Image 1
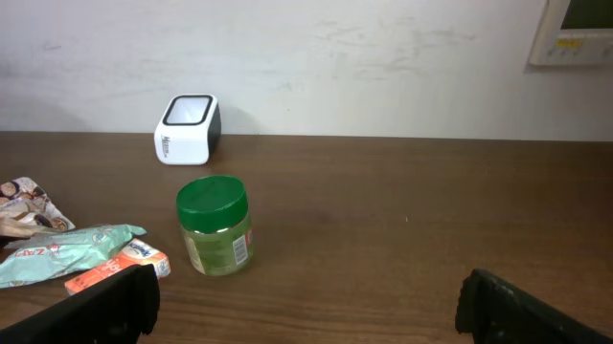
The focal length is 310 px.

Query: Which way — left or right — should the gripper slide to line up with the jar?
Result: left
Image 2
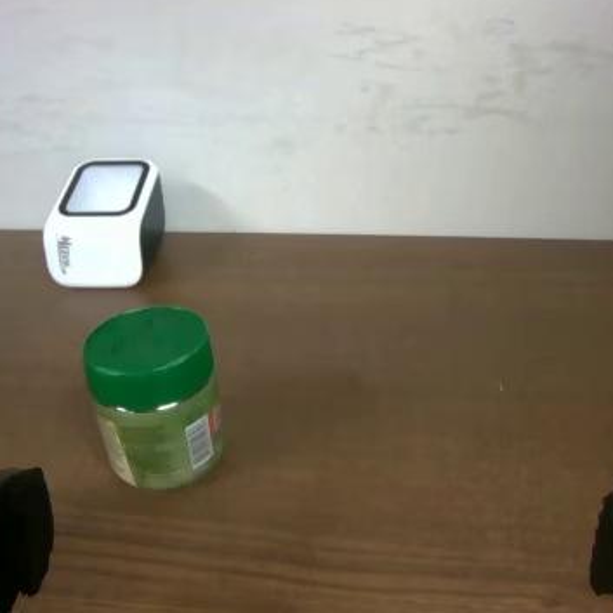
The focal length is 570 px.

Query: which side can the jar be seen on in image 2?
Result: left
